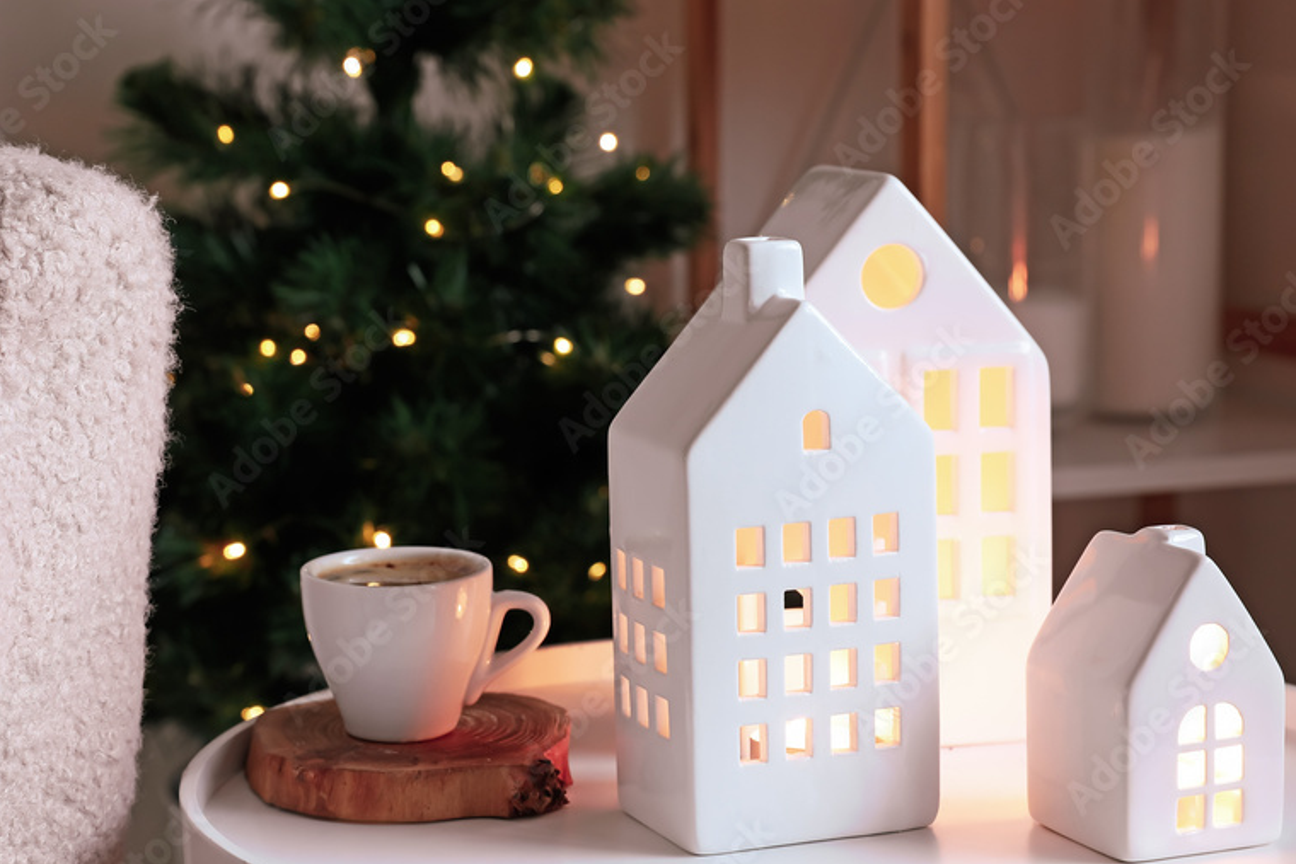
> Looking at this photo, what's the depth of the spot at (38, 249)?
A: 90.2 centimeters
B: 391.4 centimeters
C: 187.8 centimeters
A: 90.2 centimeters
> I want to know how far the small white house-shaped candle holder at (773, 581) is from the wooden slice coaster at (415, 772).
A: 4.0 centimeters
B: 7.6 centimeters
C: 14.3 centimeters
C: 14.3 centimeters
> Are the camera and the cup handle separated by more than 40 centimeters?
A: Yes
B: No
A: Yes
